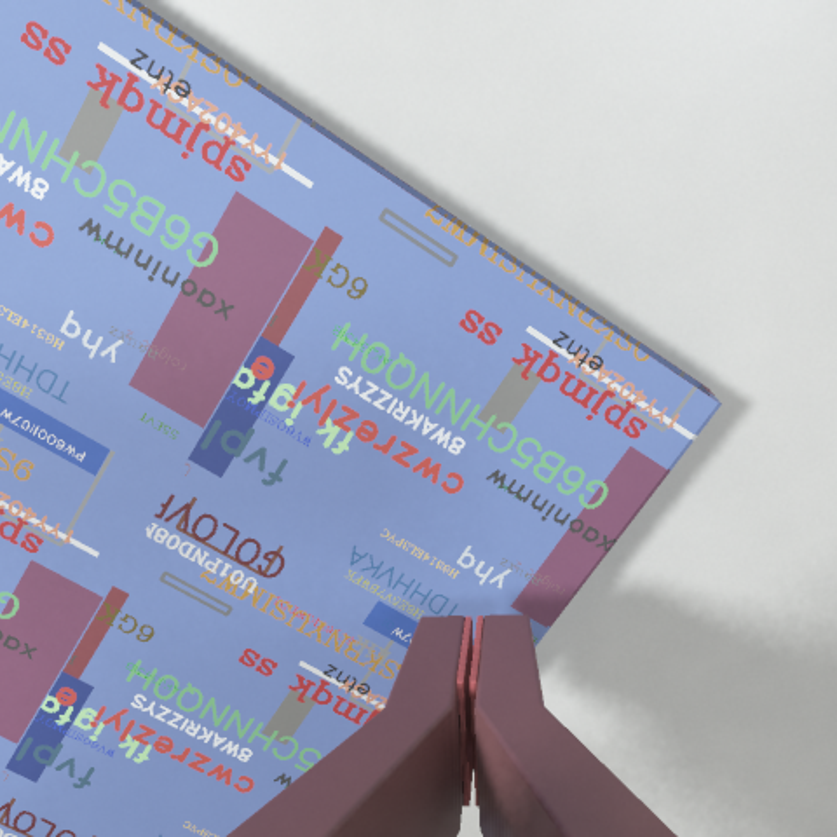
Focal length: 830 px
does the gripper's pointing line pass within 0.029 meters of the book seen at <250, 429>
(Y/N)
N
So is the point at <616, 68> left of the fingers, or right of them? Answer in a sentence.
Aligning the TCP with the point at <616, 68> requires a shift to the right.
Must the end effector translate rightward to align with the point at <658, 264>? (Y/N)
Y
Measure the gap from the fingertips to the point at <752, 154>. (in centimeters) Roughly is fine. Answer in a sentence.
From the end effector fingertips to the point at <752, 154> it is 10 centimeters.
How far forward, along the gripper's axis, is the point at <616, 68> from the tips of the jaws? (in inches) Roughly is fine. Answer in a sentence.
Moving straight along its axis, the tool tip reaches the level of the point at <616, 68> after 1 inch.
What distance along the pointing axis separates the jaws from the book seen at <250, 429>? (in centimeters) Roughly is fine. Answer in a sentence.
The gripper's remaining advance to be level with the book seen at <250, 429> is 2 centimeters.
